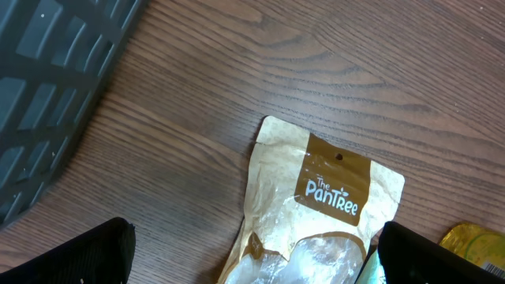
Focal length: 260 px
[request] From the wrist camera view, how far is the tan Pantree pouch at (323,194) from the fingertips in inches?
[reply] 5.3 inches
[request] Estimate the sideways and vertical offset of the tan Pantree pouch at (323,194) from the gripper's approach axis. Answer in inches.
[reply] right: 2.4 inches; down: 2.4 inches
